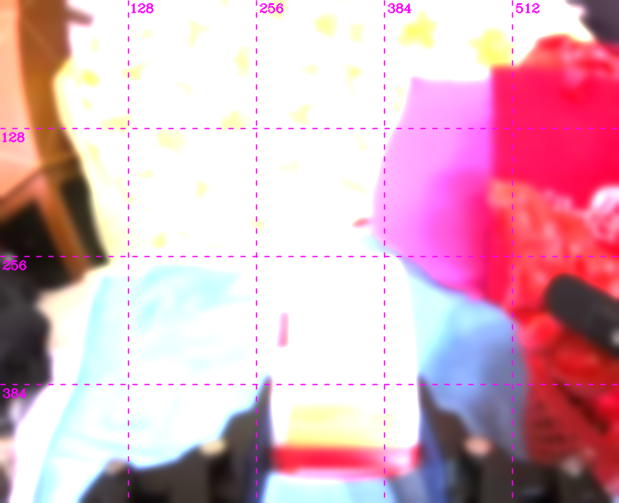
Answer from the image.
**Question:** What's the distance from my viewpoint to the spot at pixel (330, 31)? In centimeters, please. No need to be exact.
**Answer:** ~81 cm.

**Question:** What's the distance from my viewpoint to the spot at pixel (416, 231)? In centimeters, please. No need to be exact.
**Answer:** ~52 cm.

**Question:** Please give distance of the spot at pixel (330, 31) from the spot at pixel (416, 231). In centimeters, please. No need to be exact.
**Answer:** ~69 cm.

